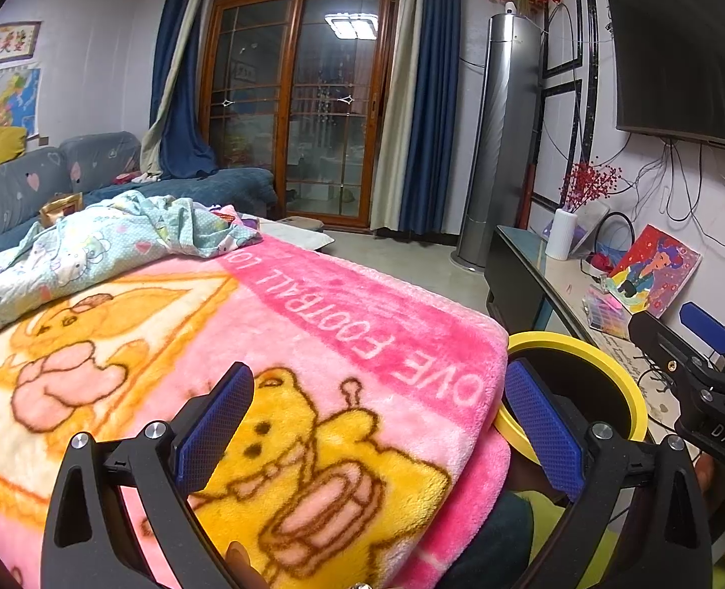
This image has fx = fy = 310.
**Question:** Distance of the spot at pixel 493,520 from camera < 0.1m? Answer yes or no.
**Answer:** No.

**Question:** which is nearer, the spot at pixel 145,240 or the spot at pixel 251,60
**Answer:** The spot at pixel 145,240.

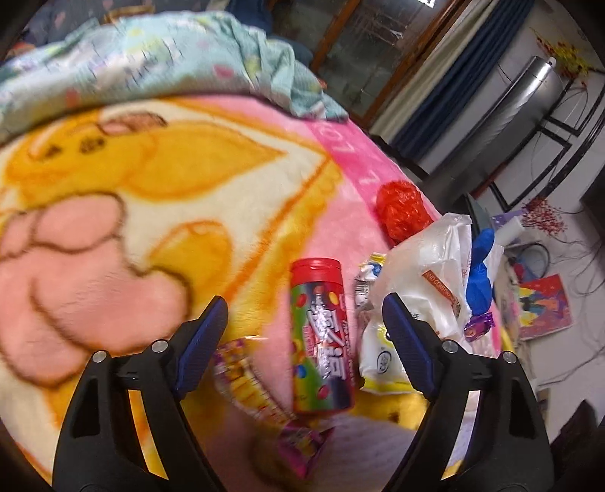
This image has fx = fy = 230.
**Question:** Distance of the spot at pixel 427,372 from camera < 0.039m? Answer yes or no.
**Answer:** No.

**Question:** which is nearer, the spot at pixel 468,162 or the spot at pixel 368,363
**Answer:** The spot at pixel 368,363.

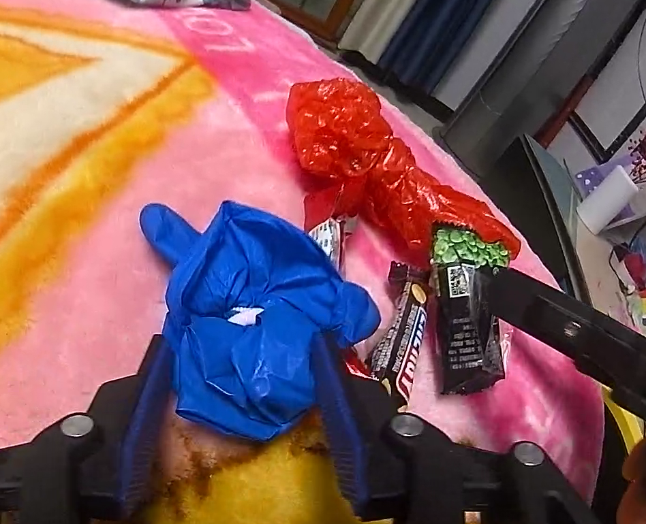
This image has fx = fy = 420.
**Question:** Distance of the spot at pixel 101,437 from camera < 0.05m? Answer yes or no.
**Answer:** No.

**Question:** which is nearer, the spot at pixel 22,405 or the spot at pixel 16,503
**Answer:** The spot at pixel 16,503.

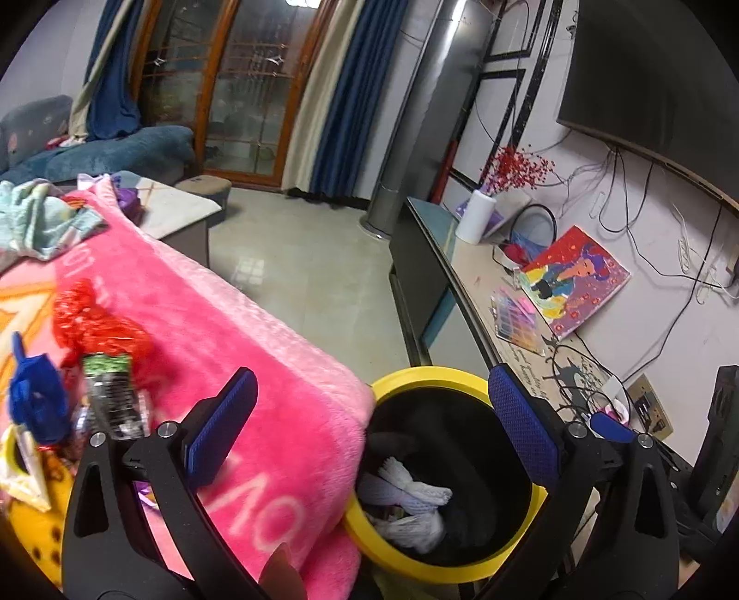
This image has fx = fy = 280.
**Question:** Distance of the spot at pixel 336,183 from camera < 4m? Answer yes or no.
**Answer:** Yes.

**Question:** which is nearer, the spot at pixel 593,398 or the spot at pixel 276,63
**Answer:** The spot at pixel 593,398.

